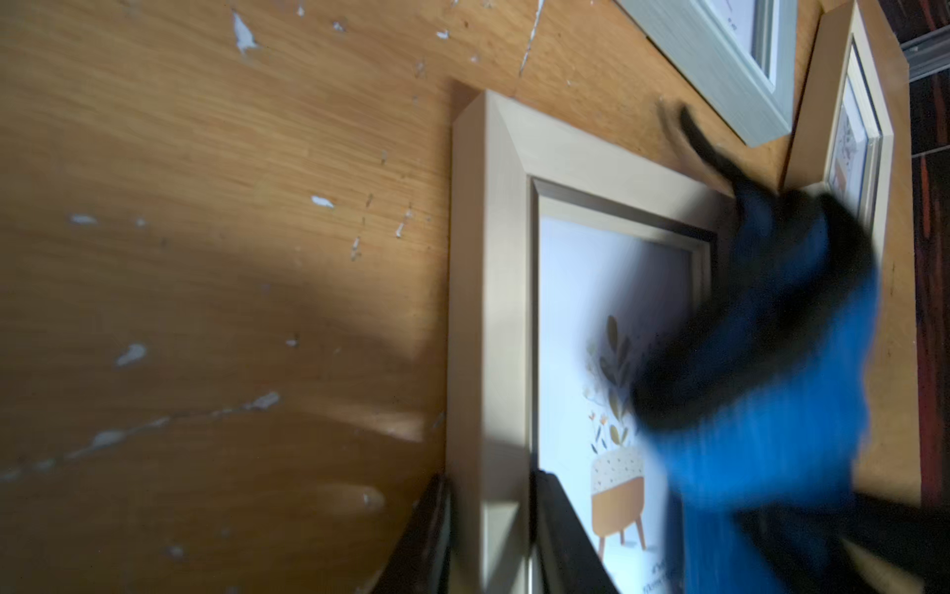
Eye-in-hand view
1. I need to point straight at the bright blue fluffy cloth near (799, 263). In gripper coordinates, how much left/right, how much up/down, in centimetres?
right 10.5 cm, up 4.8 cm
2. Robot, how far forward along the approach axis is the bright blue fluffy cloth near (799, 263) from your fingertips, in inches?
1.6 in
